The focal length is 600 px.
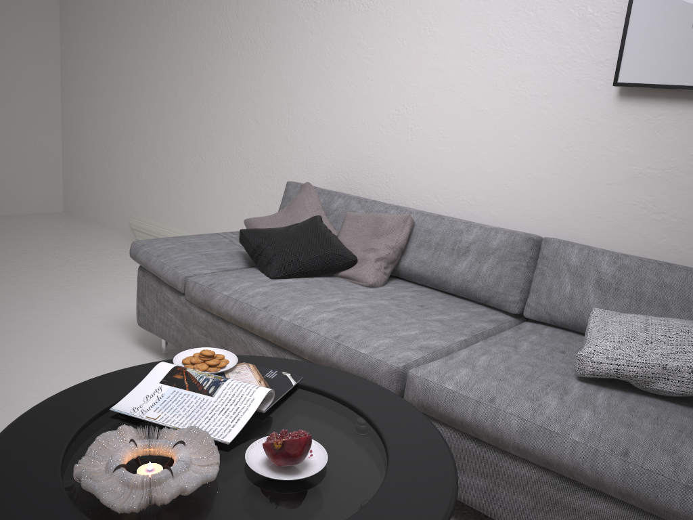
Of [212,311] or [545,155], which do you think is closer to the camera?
[212,311]

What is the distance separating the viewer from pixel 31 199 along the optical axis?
5.36 meters

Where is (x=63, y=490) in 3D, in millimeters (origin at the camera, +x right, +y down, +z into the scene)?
(-541, 405, 1058)

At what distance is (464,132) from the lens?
2.84 m

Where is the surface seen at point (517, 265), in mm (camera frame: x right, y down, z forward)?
(578, 20, 2360)

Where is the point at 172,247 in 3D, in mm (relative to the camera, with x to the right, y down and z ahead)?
(-877, -58, 2653)

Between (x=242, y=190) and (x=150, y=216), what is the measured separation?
45.2 inches

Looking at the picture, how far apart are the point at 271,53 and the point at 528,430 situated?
9.34ft

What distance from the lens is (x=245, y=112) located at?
3.81 meters

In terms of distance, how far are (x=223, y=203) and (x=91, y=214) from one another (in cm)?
189

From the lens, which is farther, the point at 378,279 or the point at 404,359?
the point at 378,279

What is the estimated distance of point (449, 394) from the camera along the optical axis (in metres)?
1.67

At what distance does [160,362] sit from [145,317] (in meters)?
1.26

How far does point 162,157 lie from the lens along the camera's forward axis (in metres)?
4.46

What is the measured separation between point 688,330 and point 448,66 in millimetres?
1668

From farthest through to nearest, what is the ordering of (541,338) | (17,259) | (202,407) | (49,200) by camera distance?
(49,200)
(17,259)
(541,338)
(202,407)

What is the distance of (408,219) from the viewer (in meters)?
2.63

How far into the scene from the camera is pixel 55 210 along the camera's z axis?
554 cm

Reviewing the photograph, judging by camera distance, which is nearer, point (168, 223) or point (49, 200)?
point (168, 223)

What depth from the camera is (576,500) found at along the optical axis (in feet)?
4.82

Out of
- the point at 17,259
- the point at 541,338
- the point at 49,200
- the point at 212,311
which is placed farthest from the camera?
the point at 49,200

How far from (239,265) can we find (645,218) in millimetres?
1706

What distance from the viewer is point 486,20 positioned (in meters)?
2.70
